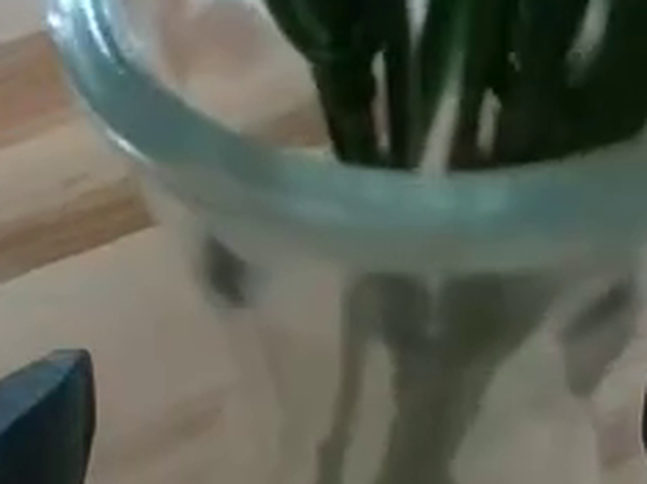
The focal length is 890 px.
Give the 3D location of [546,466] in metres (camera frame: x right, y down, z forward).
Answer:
(0.045, 0.045, 0.180)

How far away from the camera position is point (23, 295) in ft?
0.695

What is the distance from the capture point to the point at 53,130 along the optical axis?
24.4 cm

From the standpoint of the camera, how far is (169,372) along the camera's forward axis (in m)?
0.198

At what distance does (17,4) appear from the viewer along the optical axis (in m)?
0.277

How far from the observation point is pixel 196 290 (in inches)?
8.27

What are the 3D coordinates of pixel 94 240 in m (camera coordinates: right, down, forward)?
(-0.057, 0.000, 0.221)

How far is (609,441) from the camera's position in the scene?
18.3 cm

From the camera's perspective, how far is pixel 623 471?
0.179 m

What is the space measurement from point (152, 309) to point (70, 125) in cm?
6.8

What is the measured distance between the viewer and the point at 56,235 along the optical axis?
0.730 feet

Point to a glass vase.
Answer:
[447, 298]
